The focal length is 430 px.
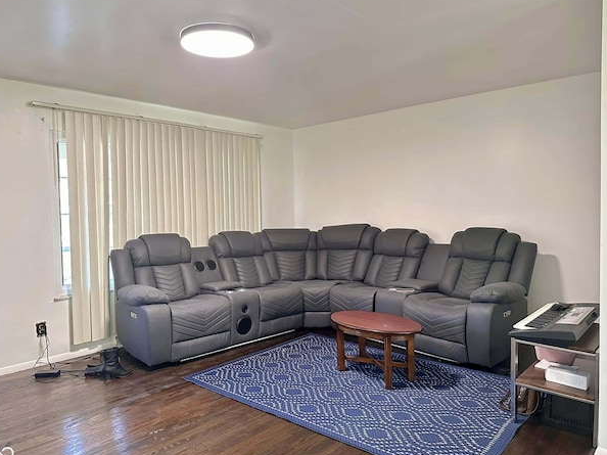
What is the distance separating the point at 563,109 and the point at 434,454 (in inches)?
126

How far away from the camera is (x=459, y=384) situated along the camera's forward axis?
123 inches

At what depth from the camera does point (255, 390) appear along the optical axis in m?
3.07

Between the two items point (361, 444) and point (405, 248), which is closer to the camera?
point (361, 444)

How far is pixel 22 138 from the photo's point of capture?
3.62 metres

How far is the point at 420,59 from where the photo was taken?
3225mm

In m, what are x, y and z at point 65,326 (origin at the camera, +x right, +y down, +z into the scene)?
(-2.16, 0.90, 3.86)

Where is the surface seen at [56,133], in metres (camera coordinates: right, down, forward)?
(-2.21, -0.84, 3.81)

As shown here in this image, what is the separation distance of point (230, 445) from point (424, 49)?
282 centimetres

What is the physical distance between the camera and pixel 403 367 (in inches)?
129

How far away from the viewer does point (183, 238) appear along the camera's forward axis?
4.40 m

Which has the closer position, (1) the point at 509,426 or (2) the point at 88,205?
(1) the point at 509,426

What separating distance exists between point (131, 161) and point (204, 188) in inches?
35.8

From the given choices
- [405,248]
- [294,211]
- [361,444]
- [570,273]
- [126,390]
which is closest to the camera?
[361,444]

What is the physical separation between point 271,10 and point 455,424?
2.59 meters

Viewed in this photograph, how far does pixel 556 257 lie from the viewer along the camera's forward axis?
3.94m

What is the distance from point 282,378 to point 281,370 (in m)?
0.17

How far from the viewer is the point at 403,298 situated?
392 cm

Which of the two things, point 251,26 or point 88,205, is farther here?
point 88,205

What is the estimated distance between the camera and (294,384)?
124 inches

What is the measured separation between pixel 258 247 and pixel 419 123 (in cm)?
232

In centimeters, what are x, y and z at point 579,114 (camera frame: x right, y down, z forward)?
(241, -99, 377)

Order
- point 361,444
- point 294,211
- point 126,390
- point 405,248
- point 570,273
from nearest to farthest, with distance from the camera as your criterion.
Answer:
point 361,444, point 126,390, point 570,273, point 405,248, point 294,211
